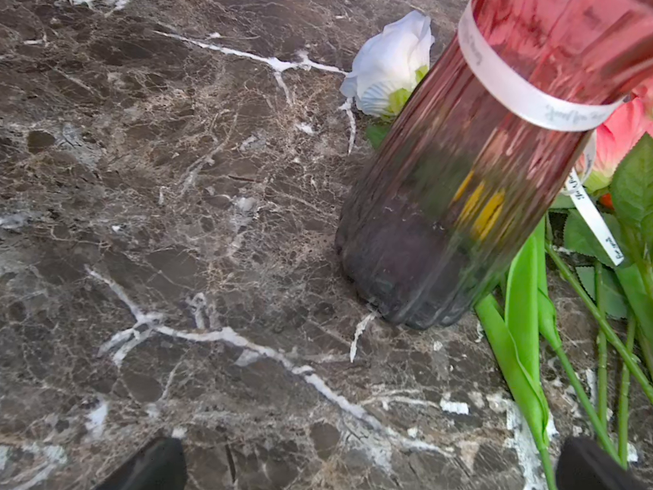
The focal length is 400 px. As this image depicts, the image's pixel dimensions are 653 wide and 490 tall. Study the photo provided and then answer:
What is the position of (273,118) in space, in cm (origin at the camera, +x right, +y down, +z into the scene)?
(-4.0, -9.3, 31.6)

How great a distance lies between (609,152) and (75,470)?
35.3 centimetres

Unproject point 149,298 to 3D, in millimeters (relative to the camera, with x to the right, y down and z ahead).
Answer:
(-100, 28, 243)

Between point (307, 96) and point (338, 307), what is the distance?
0.566 ft

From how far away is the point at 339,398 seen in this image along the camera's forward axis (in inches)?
9.11

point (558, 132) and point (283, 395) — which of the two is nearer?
point (558, 132)

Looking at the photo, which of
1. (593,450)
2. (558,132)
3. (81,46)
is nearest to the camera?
(593,450)

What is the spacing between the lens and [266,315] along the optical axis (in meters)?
0.247

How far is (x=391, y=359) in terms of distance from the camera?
24.5cm

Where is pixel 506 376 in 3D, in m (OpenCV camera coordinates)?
(0.114, 0.078, 0.243)

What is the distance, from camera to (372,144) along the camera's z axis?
0.317 metres

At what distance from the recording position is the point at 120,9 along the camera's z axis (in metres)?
0.343

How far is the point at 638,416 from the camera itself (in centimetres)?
25.1

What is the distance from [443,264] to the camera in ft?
0.602

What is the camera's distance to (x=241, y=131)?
0.305 meters

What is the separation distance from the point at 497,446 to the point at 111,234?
259 millimetres

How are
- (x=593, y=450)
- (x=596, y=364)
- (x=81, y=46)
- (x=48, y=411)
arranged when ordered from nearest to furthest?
(x=593, y=450) → (x=48, y=411) → (x=596, y=364) → (x=81, y=46)

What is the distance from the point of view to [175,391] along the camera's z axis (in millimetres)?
223

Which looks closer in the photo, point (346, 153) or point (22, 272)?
point (22, 272)

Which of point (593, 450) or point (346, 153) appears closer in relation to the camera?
point (593, 450)

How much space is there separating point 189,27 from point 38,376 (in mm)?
268

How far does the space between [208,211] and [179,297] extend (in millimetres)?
57

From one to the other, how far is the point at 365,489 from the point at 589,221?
18.1 cm
